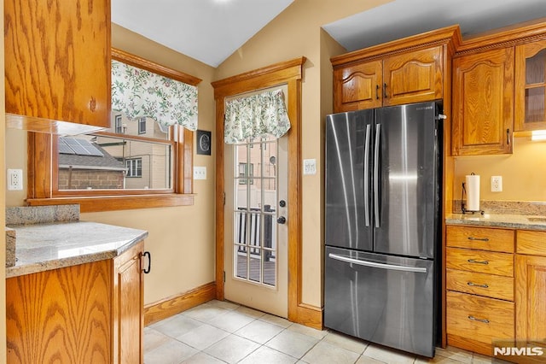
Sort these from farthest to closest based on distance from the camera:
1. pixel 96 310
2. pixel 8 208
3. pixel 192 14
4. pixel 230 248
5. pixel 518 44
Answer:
pixel 230 248, pixel 192 14, pixel 518 44, pixel 8 208, pixel 96 310

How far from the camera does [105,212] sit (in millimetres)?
2309

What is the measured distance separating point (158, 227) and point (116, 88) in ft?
3.84

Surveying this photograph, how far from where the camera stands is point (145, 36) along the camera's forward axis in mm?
2553

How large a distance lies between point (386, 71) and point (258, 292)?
2207 millimetres

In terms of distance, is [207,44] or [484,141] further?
[207,44]

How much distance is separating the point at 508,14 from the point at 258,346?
3.12 metres

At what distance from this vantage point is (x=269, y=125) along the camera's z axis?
2.71m

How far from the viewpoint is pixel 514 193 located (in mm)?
2459

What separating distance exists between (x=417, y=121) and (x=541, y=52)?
3.27ft

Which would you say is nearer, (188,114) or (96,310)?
(96,310)

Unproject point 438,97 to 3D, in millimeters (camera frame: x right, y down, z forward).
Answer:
(1182, -599, 2199)

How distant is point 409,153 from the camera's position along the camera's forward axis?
2.14 meters

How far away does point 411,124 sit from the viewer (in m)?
2.13

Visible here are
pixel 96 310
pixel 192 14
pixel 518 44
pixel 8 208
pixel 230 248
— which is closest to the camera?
pixel 96 310

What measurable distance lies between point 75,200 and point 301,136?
5.78 feet

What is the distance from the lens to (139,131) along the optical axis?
2.66 m

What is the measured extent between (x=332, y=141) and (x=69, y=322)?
1986 mm

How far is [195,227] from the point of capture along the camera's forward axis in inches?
119

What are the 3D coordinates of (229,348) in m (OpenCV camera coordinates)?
(-0.32, 1.21, 2.26)

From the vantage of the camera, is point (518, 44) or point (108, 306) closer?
point (108, 306)

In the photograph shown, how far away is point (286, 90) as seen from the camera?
2.71 meters

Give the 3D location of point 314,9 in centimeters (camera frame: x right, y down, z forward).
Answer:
(34, -142, 256)
